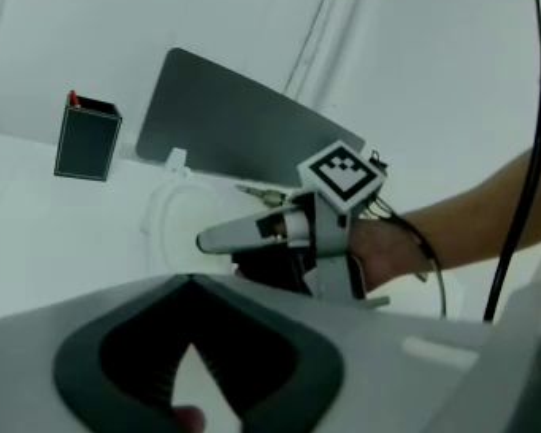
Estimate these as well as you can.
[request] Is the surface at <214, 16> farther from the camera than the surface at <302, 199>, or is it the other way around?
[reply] the surface at <214, 16>
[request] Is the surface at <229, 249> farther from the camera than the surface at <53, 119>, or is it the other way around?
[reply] the surface at <53, 119>
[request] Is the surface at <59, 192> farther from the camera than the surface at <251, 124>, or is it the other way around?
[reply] the surface at <251, 124>
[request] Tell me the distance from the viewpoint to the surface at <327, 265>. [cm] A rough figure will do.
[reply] 23 centimeters
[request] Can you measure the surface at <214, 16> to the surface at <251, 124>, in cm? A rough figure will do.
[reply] 36 centimeters
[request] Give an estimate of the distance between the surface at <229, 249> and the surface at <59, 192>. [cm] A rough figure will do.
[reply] 25 centimeters
